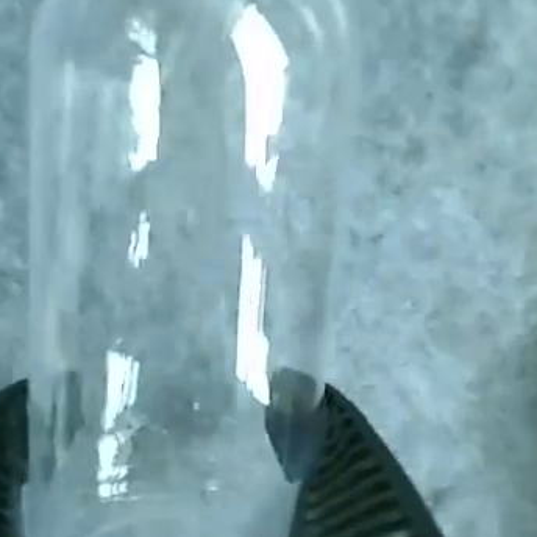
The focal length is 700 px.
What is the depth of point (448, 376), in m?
0.131
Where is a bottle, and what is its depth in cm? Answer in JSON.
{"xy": [194, 71], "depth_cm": 10.5}
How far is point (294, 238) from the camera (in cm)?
11.5
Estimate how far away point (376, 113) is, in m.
0.114
